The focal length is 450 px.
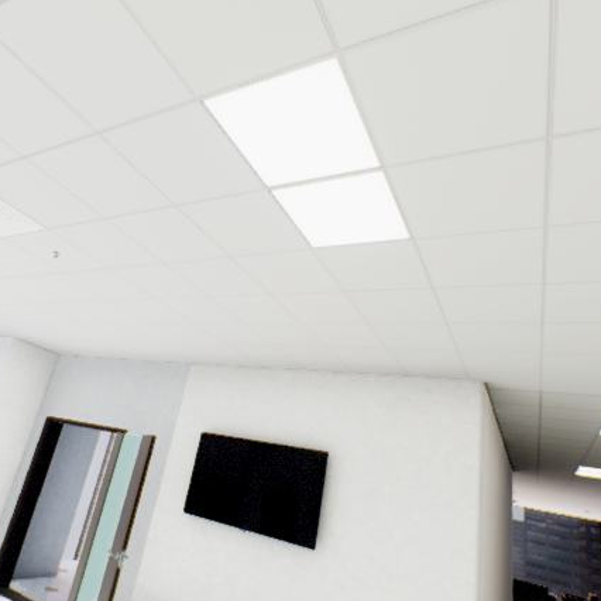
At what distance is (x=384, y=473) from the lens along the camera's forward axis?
391 cm

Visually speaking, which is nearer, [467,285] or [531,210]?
[531,210]

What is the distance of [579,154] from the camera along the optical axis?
1.54 metres

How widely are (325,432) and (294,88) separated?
11.2 feet

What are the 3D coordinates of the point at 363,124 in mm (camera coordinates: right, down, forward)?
(195, -573, 1532)

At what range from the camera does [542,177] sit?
1.65 m

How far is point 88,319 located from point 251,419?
1939 millimetres

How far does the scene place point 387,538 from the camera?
3.69 m

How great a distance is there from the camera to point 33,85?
1541 mm

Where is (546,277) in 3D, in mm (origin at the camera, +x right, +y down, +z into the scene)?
(1127, -103, 2256)

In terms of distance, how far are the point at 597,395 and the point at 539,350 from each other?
1099 mm

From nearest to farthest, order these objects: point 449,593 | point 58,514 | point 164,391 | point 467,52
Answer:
point 467,52
point 449,593
point 164,391
point 58,514

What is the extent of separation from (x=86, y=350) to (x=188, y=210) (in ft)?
14.1

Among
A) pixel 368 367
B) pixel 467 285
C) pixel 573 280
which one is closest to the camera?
pixel 573 280

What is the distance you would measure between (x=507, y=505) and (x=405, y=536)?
4.34 meters

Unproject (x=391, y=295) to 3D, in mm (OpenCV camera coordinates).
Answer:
(507, -23, 2692)

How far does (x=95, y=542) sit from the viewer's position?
14.8 ft

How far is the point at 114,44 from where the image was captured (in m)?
1.35

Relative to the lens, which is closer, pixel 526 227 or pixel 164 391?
pixel 526 227

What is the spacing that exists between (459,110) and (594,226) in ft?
2.68

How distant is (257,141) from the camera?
166 centimetres

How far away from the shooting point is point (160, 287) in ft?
10.3

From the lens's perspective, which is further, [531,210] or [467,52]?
[531,210]
